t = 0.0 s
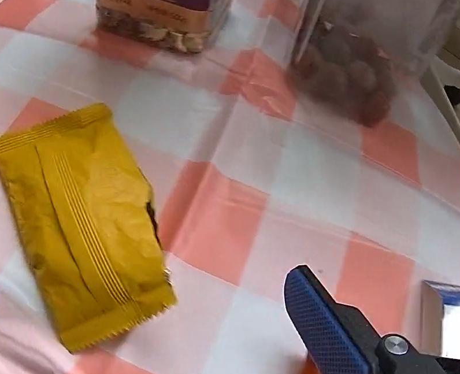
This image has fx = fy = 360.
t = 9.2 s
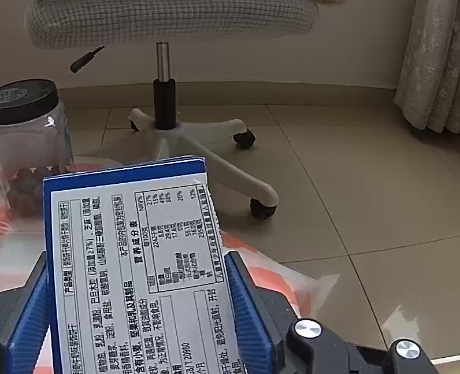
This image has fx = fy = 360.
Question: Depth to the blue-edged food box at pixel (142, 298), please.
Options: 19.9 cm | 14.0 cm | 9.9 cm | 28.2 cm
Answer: 9.9 cm

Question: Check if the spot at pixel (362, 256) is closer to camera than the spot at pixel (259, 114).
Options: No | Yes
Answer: Yes

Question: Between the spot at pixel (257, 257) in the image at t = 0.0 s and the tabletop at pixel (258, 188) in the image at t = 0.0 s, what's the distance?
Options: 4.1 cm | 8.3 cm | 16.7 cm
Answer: 4.1 cm

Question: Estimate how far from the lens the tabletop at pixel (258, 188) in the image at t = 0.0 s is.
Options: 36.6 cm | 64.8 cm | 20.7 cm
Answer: 20.7 cm

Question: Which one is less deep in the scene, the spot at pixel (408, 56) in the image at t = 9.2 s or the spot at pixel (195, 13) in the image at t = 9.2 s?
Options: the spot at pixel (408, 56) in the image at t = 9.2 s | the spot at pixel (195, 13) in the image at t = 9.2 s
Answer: the spot at pixel (195, 13) in the image at t = 9.2 s

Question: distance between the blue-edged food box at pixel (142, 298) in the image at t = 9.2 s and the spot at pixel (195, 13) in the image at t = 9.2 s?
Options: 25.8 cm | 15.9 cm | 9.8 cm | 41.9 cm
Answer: 41.9 cm

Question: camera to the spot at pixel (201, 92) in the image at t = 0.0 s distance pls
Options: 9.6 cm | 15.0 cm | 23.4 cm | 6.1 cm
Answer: 23.4 cm

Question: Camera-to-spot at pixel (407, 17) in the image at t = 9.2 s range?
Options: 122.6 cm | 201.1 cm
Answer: 122.6 cm

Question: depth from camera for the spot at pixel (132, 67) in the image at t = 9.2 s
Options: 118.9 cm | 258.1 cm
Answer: 118.9 cm

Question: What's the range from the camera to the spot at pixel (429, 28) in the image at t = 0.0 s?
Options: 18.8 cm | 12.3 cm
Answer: 18.8 cm

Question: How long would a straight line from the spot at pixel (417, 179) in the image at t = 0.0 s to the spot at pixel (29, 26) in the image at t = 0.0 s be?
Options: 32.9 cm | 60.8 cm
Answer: 32.9 cm

